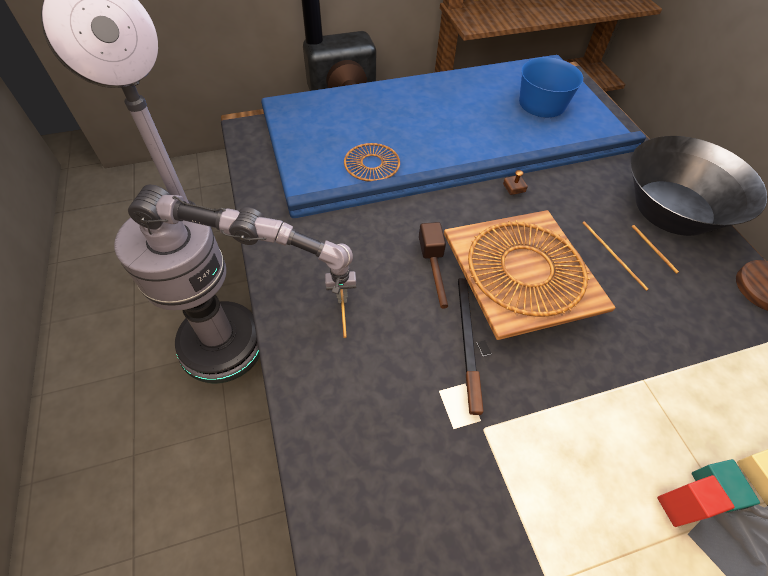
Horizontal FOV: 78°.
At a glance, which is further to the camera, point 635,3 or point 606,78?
point 606,78

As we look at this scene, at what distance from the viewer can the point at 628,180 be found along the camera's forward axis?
228.8cm

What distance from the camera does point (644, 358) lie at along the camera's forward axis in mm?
1737

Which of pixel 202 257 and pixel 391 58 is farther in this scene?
pixel 391 58

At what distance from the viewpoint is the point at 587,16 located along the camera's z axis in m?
3.077

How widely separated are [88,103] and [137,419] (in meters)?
2.066

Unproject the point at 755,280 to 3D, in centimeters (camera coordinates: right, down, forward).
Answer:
(149.5, -3.0, 189.2)

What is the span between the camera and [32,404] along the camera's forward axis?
241.0 centimetres

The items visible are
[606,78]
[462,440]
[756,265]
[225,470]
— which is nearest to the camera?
[462,440]

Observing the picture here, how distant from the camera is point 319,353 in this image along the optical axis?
1715 millimetres

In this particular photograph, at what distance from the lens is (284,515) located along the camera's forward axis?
2146 millimetres

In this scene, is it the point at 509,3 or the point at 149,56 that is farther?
the point at 509,3

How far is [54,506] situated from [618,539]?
2334 mm

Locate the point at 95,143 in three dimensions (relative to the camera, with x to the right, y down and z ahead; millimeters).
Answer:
(-1994, -999, 3249)

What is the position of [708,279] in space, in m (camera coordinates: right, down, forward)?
(1.349, -0.035, 1.955)

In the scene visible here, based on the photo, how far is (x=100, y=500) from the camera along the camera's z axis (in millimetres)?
2162

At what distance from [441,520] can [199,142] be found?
122.96 inches

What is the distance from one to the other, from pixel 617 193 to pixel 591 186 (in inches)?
4.80

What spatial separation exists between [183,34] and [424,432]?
2.761 meters

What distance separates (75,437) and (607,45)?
4.574 metres

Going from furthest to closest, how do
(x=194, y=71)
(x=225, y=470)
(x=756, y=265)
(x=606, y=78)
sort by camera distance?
(x=606, y=78)
(x=194, y=71)
(x=225, y=470)
(x=756, y=265)

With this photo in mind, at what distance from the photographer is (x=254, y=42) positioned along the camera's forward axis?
118.90 inches

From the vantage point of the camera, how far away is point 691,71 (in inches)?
126.24
